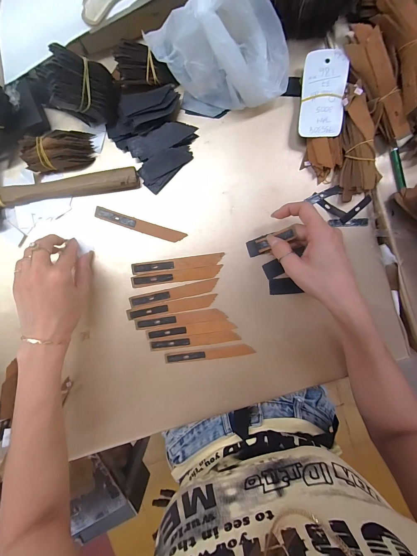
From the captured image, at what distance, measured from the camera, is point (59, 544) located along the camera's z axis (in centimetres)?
25.8

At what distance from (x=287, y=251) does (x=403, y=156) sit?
0.222 metres

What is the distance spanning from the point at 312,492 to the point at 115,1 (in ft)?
1.804

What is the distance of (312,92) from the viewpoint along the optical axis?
1.038 ft

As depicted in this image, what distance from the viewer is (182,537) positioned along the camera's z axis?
21.7 centimetres

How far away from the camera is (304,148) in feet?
1.110

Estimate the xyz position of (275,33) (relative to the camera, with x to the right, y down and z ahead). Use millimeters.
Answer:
(79, -287, 294)

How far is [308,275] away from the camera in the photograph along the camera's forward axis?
279mm

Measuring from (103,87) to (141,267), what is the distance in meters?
0.220

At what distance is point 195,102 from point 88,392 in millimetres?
430

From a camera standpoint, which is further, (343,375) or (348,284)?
(343,375)

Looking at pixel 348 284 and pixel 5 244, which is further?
pixel 5 244

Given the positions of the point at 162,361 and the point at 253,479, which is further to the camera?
the point at 162,361

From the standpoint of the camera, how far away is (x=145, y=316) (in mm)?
354

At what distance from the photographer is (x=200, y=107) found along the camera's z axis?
1.099 feet

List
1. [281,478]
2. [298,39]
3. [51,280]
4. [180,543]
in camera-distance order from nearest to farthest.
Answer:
1. [180,543]
2. [281,478]
3. [51,280]
4. [298,39]

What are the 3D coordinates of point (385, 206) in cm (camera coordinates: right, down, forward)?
(24.5, -9.9, 34.5)

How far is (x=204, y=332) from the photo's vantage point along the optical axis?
35.4 centimetres

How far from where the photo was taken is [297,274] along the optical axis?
28.7 centimetres

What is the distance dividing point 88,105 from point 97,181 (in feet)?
0.275

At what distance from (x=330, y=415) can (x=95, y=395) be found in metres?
0.394

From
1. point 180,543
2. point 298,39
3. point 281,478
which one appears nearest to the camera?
point 180,543

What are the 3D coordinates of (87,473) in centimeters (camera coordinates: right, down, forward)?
(-29.1, 46.9, 60.0)
